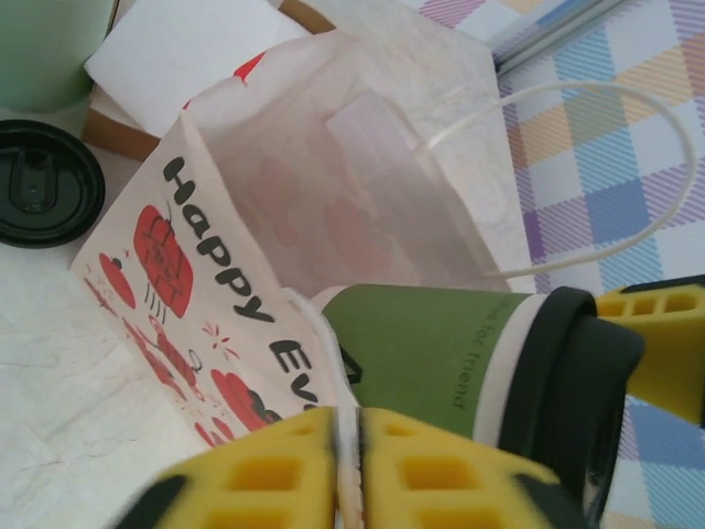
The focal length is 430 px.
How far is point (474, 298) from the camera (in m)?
0.15
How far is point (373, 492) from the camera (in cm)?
6.0
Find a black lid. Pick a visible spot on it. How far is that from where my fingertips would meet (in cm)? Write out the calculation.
Where the fingertips would meet: at (349, 429), depth ≈ 9.3 cm
Black lid: at (52, 184), depth ≈ 32.4 cm
Forward = object depth − fingertip depth = 32.4 − 9.3 = 23.1 cm
Right of the fingertips ≈ -22.3 cm
Down from the fingertips ≈ -9.7 cm
Distance = √(forward² + right² + down²) = √(23.1² + (-22.3)² + (-9.7)²) = 33.5 cm
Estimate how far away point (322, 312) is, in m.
0.19
